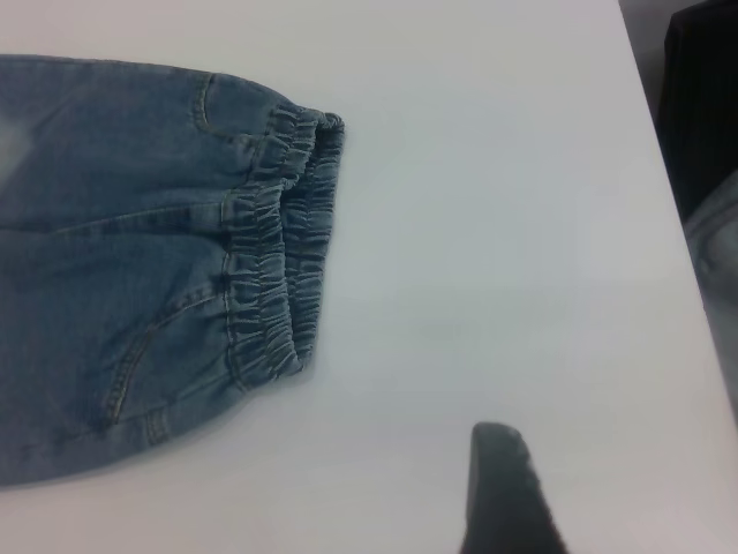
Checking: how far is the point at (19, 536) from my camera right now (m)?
Approximately 0.406 meters.

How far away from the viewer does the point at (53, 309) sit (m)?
Approximately 0.484 meters.

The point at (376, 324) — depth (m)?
Approximately 0.457 meters.

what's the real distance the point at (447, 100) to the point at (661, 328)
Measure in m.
Approximately 0.240 meters.

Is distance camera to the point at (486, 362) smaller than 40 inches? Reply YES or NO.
YES.

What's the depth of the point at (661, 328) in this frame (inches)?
Approximately 17.2 inches.

